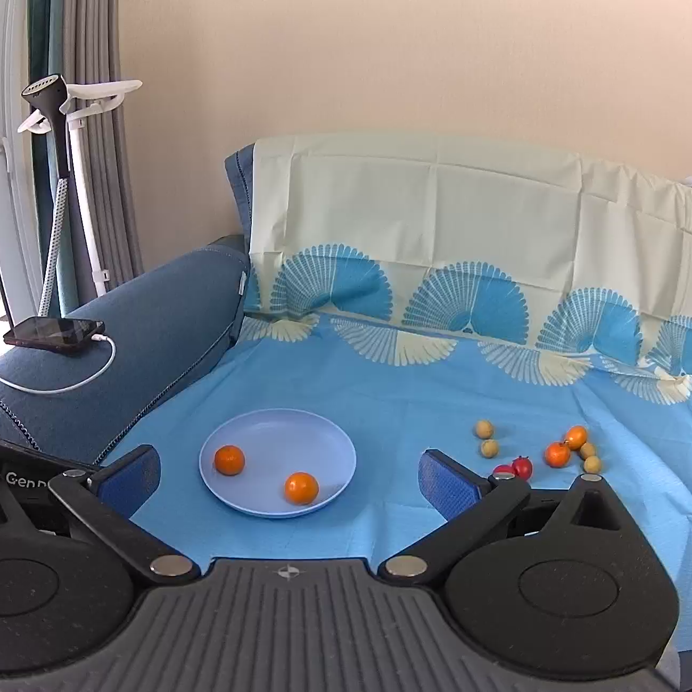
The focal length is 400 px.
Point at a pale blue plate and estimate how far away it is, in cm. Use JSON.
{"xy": [278, 431], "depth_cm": 54.7}
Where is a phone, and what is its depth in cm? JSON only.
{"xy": [53, 333], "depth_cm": 47.3}
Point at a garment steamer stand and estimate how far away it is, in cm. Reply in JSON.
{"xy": [76, 176], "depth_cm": 78.0}
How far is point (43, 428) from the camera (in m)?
0.377
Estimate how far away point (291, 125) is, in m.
0.848
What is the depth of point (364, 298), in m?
0.800
